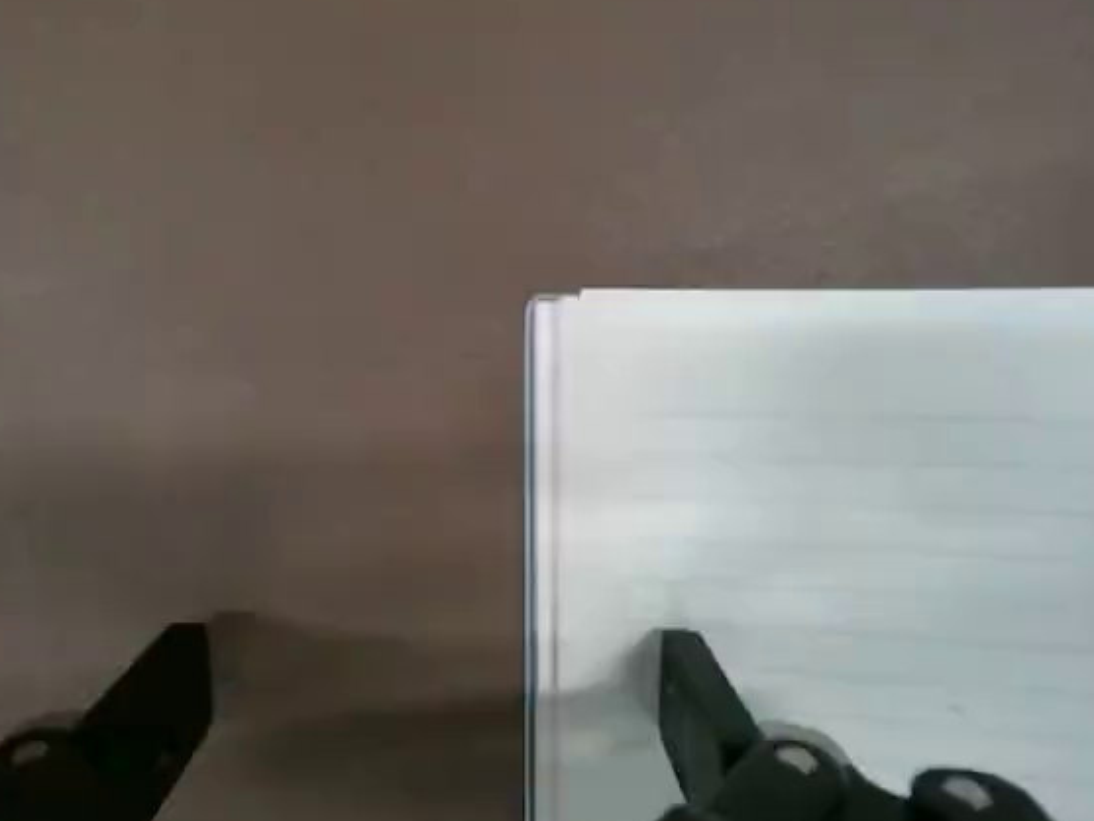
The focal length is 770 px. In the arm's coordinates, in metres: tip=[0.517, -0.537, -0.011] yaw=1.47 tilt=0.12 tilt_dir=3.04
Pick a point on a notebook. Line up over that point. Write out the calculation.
Notebook: pixel (843, 486)
Spot straight below the gripper: (438, 637)
Offset right in the image ≈ 0.078 m
Offset up in the image ≈ 0.033 m
Image right, in the arm's axes = (cos(yaw), sin(yaw)) = (cos(1.47), sin(1.47)) = (0.101, 0.995)
Image up, in the arm's axes = (-sin(yaw), cos(yaw)) = (-0.995, 0.101)
Move = offset right × image right + offset up × image up = 0.078 × (0.101, 0.995) + 0.033 × (-0.995, 0.101) = (-0.025, 0.081) m
Goal = tip + move = (0.517, -0.537) + (-0.025, 0.081) = (0.492, -0.456) m
Distance to move = √((-0.025)² + 0.081²) = 0.085 m
Lined up before the move (within 0.02 m)? 0.085 ≥ 0.02, so no
